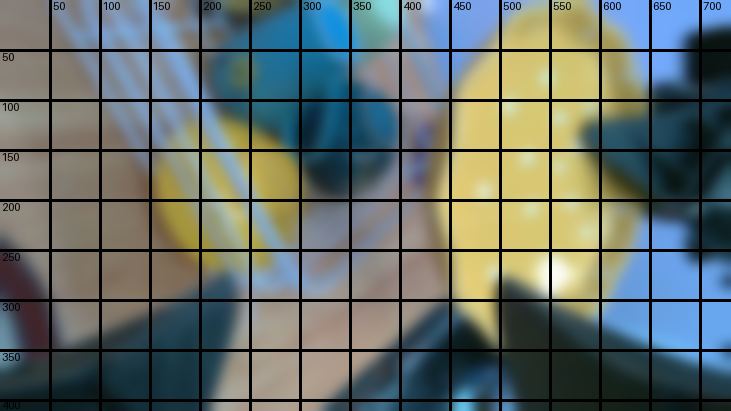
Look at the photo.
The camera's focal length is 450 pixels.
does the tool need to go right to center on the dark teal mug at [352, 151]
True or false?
False

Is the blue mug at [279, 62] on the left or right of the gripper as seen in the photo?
Left

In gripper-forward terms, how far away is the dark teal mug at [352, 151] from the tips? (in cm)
Around 22.5 cm

